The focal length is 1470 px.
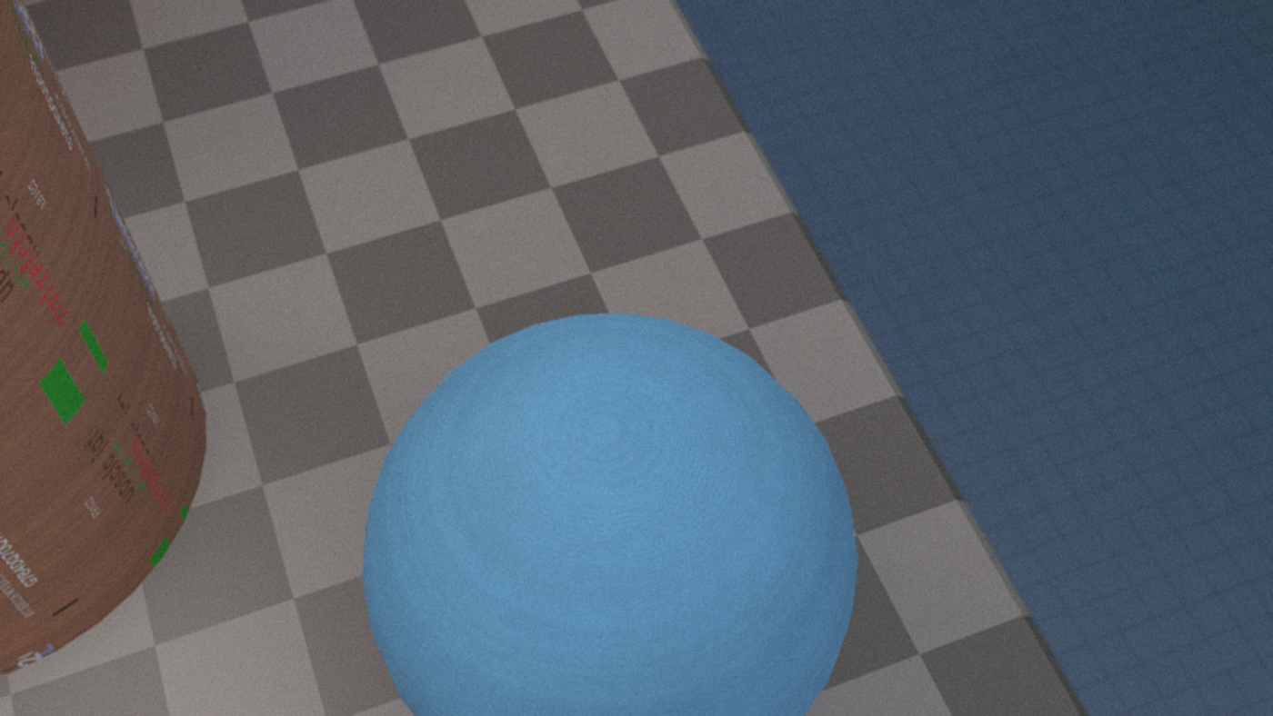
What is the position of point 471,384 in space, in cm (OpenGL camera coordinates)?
(-2.1, -0.3, -18.6)

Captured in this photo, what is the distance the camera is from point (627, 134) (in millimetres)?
290

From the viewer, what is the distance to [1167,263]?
3.580ft

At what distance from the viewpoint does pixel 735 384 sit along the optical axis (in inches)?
7.26

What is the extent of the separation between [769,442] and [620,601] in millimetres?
28

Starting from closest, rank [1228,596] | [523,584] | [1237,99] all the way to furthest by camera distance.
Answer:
[523,584] < [1228,596] < [1237,99]

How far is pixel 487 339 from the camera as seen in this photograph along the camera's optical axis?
26.3cm

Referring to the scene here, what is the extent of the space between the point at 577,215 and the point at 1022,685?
0.117 meters

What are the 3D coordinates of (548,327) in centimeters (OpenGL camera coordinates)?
(-1.1, 0.4, -19.3)

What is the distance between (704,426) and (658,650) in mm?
27

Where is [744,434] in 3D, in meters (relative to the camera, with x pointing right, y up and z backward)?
(0.013, -0.009, -0.178)

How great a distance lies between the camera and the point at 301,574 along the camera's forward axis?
0.237 m

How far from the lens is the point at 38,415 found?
0.624 feet

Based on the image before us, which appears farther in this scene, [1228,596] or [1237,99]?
[1237,99]

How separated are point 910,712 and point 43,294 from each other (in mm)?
137

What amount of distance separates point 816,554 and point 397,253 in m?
0.123

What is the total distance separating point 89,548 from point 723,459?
0.324 ft

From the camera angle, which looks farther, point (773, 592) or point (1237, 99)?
point (1237, 99)

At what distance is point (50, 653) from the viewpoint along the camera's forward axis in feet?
0.732

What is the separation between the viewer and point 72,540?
0.209 m

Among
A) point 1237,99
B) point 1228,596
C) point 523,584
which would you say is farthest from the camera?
point 1237,99

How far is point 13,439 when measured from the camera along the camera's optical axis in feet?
0.617

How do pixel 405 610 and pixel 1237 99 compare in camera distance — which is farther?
pixel 1237 99
